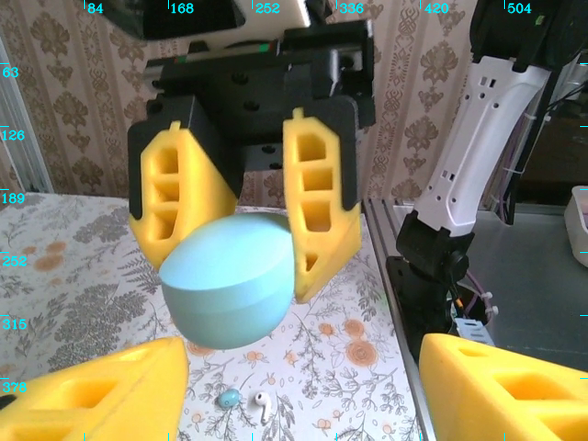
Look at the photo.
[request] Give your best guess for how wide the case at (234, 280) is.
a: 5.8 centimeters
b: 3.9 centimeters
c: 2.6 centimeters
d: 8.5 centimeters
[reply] b
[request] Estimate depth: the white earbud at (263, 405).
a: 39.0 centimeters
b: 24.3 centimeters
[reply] a
